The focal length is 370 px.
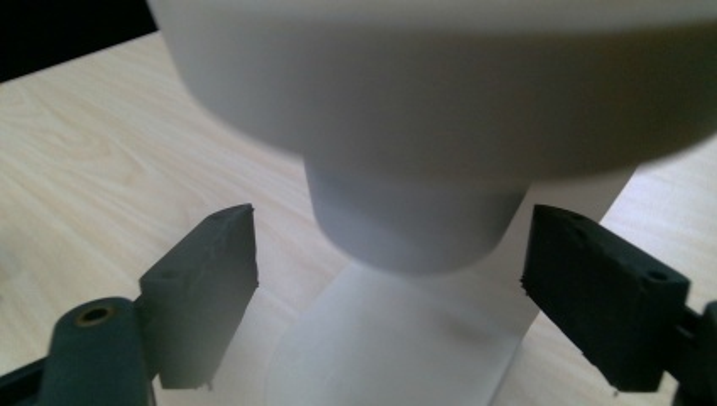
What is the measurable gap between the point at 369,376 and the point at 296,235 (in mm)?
111

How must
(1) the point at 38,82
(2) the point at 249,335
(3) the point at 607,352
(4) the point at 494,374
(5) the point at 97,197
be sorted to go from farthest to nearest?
(1) the point at 38,82, (5) the point at 97,197, (2) the point at 249,335, (4) the point at 494,374, (3) the point at 607,352

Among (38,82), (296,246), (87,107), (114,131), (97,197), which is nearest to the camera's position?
(296,246)

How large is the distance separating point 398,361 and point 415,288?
0.135 ft

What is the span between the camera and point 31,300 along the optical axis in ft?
0.724

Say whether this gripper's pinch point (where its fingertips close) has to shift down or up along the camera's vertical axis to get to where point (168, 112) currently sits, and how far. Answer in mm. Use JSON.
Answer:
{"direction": "up", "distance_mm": 100}

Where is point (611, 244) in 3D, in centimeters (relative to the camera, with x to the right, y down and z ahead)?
(5.3, 0.9, 7.6)

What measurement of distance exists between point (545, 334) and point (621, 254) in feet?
0.502

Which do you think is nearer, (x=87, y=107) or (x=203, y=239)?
(x=203, y=239)

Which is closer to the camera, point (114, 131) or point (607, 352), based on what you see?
point (607, 352)

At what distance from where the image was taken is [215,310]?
0.077m

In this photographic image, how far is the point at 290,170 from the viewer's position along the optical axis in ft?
1.013

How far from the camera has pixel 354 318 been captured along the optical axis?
0.652ft

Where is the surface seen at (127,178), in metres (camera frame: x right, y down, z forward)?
(-0.191, -0.020, 0.303)

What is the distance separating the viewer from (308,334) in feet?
0.634

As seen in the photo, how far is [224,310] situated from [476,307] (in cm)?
14.4

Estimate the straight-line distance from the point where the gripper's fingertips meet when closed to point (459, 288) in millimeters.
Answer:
96

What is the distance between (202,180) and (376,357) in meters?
0.204

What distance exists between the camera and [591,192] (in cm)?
12.8

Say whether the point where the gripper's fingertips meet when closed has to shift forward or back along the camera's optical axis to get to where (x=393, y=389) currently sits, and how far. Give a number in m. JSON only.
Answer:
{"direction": "forward", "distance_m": 0.061}

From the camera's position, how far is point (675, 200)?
283 millimetres

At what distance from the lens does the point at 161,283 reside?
6.4 cm

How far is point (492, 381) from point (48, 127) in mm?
443

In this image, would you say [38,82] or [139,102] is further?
[38,82]

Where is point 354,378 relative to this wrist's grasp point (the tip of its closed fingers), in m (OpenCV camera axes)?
(-0.011, 0.078, 0.065)

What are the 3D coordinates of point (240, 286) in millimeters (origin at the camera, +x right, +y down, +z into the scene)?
(-29, 21, 90)

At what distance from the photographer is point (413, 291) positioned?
20.7 cm
